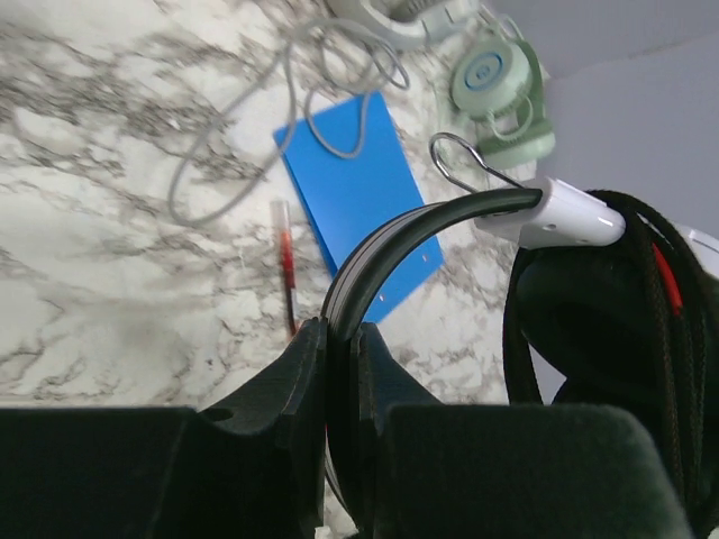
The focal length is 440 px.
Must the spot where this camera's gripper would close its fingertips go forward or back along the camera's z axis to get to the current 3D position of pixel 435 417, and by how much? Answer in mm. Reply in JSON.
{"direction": "back", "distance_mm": 115}

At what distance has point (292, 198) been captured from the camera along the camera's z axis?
0.425m

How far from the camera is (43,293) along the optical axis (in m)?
0.287

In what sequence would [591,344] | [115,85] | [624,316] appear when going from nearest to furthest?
[624,316]
[591,344]
[115,85]

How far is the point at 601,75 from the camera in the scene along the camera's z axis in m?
0.780

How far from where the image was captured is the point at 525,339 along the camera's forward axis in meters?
0.205

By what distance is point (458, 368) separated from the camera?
65.5 centimetres

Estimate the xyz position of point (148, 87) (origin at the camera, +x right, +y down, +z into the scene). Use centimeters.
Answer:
(-16.0, -14.0, 32.5)

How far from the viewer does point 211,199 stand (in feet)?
1.203

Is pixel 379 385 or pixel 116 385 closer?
pixel 379 385

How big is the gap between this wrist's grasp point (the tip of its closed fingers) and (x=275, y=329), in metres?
0.284

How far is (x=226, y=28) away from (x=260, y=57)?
0.036 metres

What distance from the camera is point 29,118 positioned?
27.7 cm

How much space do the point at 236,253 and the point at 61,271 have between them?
0.432 feet

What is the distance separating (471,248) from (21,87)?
0.546 metres

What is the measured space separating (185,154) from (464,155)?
411mm

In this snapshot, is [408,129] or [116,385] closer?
[116,385]

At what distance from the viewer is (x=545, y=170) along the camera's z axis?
2.738 ft

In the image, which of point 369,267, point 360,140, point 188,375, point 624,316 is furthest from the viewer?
point 360,140

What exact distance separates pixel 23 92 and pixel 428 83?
435 mm

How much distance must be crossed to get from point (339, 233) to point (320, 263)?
0.121ft

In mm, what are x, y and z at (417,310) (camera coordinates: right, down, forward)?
(70, 46, 576)

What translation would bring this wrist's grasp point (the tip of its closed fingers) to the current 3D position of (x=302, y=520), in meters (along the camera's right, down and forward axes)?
(-0.004, 0.023, -0.075)

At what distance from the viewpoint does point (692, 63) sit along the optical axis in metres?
0.687

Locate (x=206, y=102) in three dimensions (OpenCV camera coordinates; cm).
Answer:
(-12.9, -14.1, 35.8)

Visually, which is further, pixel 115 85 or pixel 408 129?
pixel 408 129

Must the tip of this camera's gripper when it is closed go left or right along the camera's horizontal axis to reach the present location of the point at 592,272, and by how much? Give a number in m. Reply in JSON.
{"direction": "right", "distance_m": 0.090}
